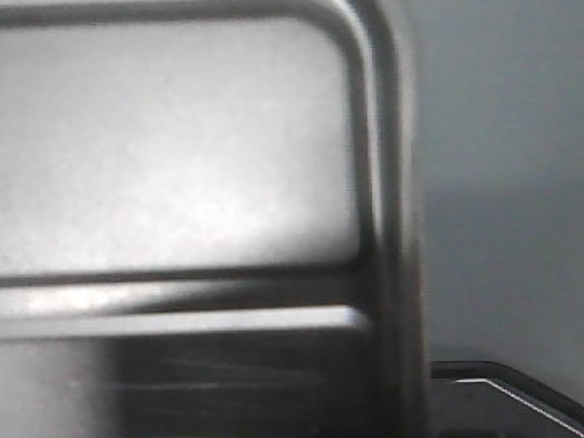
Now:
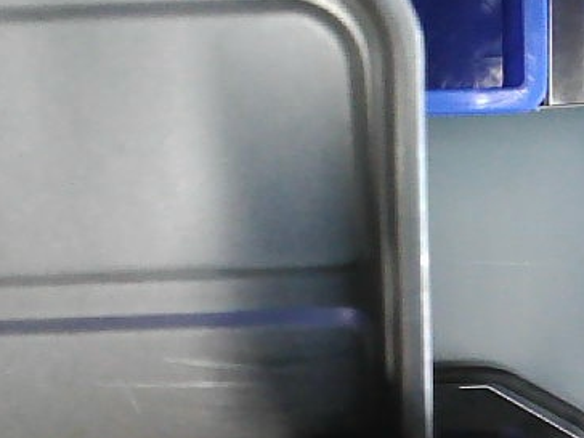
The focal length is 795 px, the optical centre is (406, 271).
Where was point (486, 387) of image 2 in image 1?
[485, 381]
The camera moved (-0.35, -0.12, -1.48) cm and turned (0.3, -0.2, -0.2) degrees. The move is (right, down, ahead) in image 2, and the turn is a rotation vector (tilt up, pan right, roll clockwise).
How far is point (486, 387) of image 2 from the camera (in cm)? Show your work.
Same point in image 1: (485, 381)
Lens distortion: small
Without the rotation = (485, 381) rotated by (-0.3, 0.2, 0.2) degrees = (487, 386)
Parallax in x = 487 - 486 = 1 px, too small to triangulate
Depth ≈ 107.2 cm
